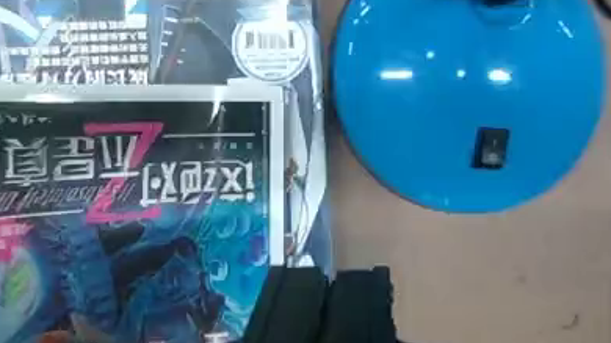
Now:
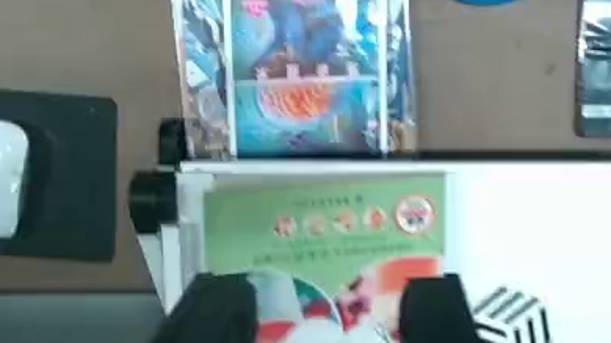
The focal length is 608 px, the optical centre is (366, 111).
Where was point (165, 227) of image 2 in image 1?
out of view
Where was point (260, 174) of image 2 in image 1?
out of view
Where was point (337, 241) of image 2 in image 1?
out of view
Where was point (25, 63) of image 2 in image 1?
out of view
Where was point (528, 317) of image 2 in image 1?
out of view
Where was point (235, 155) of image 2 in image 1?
out of view
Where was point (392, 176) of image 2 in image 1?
out of view
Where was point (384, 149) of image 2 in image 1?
out of view
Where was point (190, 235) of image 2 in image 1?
out of view
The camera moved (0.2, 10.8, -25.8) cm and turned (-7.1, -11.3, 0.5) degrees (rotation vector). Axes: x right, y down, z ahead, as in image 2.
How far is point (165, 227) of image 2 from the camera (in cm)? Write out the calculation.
Match in image 1: out of view, so can't triangulate
Depth by eye ≈ 44.5 cm
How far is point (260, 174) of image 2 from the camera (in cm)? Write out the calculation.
Match in image 1: out of view, so can't triangulate
Depth by eye ≈ 44.2 cm
